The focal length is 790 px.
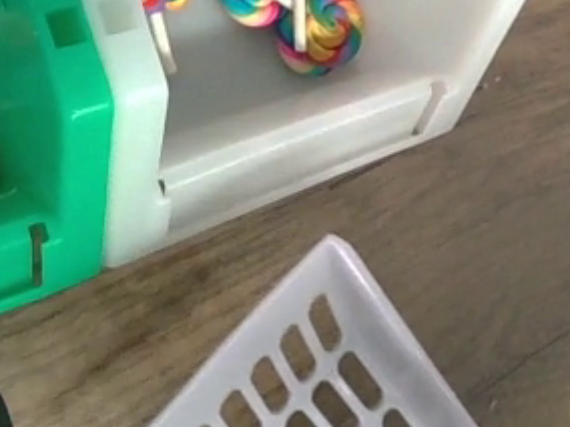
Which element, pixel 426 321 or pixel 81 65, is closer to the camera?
pixel 81 65

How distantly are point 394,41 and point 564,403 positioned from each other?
185 mm

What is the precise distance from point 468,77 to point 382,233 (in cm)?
7.4

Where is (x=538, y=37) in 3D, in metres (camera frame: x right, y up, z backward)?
(0.107, 0.074, -0.318)

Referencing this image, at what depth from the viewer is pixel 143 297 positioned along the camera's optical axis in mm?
243

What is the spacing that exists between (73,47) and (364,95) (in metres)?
0.100

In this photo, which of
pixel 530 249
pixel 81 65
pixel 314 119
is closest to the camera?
pixel 81 65

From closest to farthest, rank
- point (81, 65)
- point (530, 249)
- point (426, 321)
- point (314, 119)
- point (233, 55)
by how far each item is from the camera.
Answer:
point (81, 65) → point (314, 119) → point (233, 55) → point (426, 321) → point (530, 249)

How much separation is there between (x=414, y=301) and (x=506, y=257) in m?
0.050

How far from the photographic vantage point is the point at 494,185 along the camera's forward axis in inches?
12.19

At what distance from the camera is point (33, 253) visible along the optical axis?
0.185 m

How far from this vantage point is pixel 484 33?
21.7 centimetres

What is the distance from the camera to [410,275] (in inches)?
11.46

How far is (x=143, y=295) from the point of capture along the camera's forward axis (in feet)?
0.798

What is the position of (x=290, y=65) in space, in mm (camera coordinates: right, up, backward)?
(2, 48, -254)

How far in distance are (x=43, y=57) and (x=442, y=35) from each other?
0.409 ft

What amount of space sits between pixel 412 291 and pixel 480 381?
5.2cm

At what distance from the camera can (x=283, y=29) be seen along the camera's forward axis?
0.249 m

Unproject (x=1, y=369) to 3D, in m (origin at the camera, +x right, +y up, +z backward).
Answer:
(-0.076, -0.042, -0.225)

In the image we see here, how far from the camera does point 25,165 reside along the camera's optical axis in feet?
0.611

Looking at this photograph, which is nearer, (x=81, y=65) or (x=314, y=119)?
(x=81, y=65)

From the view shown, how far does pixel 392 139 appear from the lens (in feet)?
0.799

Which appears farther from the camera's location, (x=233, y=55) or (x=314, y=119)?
(x=233, y=55)
